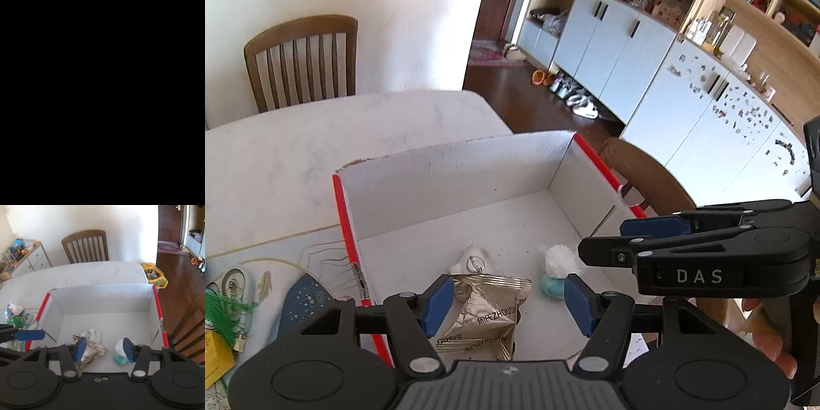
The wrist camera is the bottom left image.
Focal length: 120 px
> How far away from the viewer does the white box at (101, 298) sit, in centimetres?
31.2 centimetres.
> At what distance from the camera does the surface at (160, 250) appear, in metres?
2.024 metres.
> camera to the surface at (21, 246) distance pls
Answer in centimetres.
98.9 centimetres.
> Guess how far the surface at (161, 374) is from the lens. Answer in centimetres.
5.0 centimetres.
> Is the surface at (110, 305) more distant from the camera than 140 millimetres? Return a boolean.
True
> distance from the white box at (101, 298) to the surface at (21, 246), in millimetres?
1359 millimetres.
